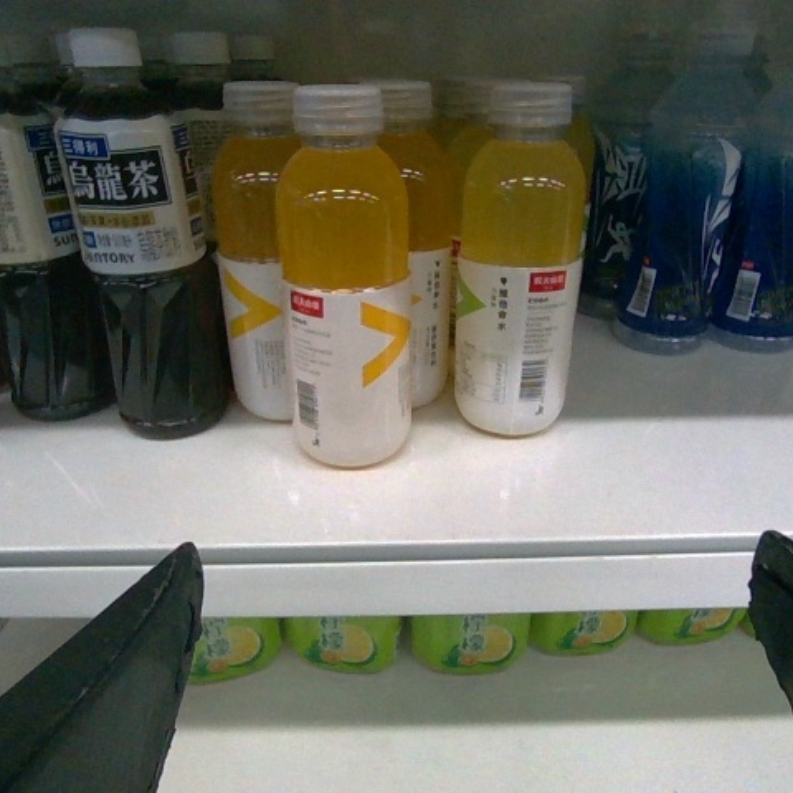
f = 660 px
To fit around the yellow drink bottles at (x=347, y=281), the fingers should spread 6cm.
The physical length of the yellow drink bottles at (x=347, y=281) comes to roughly 18cm.
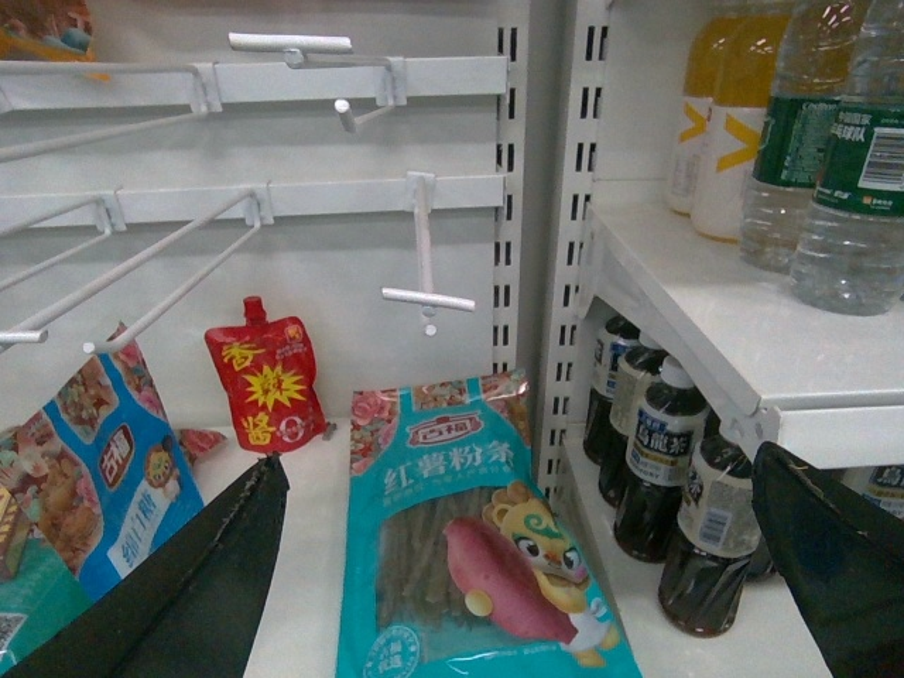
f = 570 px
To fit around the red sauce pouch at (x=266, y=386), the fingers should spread 9cm.
